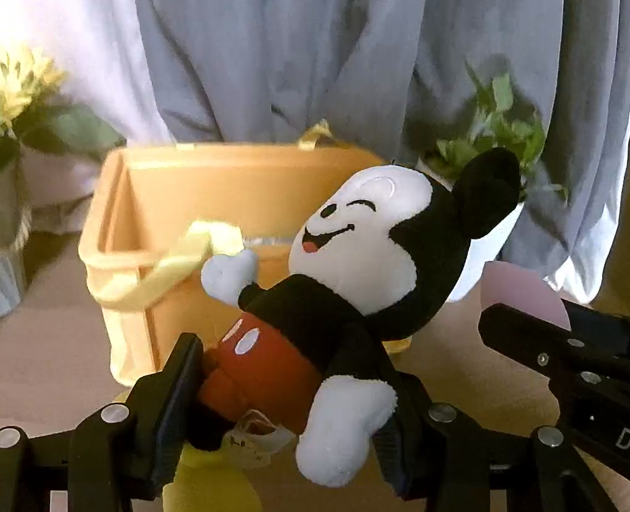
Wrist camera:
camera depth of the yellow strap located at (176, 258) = 21.7 cm
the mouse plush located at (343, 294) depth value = 11.0 cm
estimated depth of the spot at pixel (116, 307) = 22.7 cm
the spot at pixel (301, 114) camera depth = 45.2 cm
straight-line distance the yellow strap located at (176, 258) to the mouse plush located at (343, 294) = 14.0 cm
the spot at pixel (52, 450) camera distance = 6.1 cm
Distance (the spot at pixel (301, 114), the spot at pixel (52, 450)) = 45.1 cm
